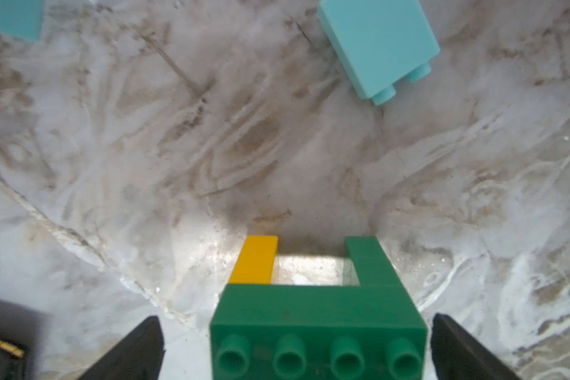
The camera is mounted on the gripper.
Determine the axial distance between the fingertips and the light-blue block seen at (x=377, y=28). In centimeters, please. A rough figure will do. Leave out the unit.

5

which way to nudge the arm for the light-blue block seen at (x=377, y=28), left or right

right

